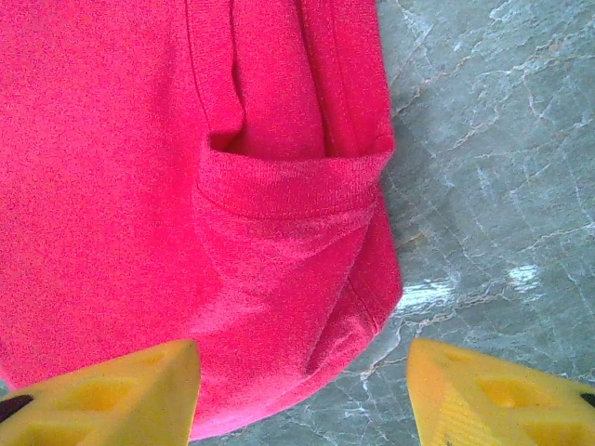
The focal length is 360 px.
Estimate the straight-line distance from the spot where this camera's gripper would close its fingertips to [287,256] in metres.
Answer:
0.046

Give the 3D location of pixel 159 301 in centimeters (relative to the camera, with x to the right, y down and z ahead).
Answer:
(-7.2, 4.2, 18.5)

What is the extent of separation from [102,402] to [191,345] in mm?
22

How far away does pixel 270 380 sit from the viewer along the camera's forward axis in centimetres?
14.7

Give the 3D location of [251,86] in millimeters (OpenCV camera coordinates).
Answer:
(-20, -54, 147)

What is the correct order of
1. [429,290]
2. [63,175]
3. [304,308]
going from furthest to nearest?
[63,175], [429,290], [304,308]

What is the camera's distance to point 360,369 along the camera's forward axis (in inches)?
7.20

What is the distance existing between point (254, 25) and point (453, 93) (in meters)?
0.082

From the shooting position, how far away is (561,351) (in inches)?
6.17

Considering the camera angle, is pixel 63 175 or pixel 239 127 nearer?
pixel 239 127

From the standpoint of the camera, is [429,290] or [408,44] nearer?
[408,44]

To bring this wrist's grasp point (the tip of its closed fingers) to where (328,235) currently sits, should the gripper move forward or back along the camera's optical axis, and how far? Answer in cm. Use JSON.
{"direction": "forward", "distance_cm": 4.0}

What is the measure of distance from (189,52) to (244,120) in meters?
0.039

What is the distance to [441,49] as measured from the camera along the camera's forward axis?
138 mm

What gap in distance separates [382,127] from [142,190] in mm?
116

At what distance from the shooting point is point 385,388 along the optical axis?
0.598 ft

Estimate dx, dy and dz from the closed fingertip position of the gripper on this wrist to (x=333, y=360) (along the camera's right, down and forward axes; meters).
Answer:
(0.014, 0.026, 0.066)

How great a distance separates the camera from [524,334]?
159mm

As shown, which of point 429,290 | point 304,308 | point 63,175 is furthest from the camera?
point 63,175

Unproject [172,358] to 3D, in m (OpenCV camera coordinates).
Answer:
(-0.028, 0.030, 0.078)

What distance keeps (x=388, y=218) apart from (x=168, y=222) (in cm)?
10.4

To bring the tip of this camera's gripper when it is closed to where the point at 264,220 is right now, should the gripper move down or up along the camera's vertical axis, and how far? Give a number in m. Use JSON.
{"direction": "up", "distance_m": 0.035}

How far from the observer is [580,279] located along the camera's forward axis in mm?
148

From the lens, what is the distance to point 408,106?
0.146m

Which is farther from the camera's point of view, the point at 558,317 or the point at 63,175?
the point at 63,175

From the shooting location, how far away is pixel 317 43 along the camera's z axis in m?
0.143

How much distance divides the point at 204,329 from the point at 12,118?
14.8 centimetres
